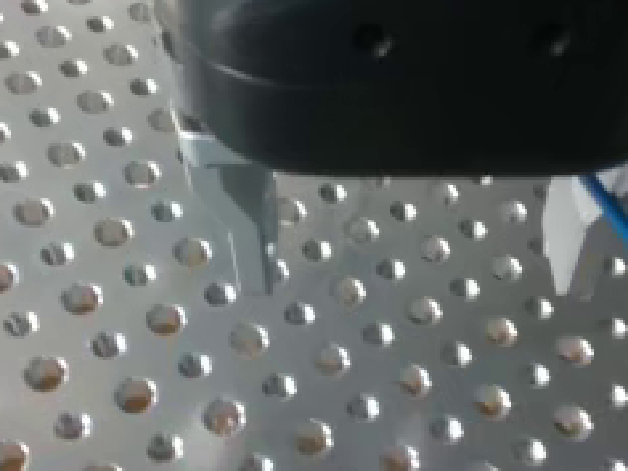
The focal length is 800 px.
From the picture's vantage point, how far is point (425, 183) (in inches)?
8.94

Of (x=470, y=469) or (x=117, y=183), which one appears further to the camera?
(x=117, y=183)

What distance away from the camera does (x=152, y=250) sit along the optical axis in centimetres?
20.4

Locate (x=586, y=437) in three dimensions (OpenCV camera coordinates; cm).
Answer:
(6.5, 4.9, 19.0)

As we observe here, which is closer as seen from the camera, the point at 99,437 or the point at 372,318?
the point at 99,437

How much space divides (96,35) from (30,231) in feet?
0.233

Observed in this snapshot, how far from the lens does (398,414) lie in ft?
0.615

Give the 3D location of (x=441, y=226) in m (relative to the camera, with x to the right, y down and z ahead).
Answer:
(0.035, -0.003, 0.220)

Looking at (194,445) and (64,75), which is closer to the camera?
(194,445)

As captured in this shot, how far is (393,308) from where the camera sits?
0.203 m

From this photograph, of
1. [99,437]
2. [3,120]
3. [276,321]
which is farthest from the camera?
[3,120]

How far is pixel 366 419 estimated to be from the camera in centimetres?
18.6

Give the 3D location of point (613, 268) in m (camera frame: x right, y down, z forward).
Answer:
(0.083, 0.009, 0.218)

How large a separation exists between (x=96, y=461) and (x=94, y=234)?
58 millimetres

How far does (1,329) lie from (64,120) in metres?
0.064

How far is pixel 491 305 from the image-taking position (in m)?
0.207

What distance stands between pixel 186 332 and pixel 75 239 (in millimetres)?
38

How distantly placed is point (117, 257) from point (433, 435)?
0.087 meters

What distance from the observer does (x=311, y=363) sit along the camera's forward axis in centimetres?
19.2

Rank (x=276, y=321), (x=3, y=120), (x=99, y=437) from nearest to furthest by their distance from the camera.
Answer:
1. (x=99, y=437)
2. (x=276, y=321)
3. (x=3, y=120)

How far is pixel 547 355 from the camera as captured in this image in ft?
0.660

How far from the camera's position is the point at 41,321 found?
18.9 cm

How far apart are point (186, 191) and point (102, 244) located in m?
0.026
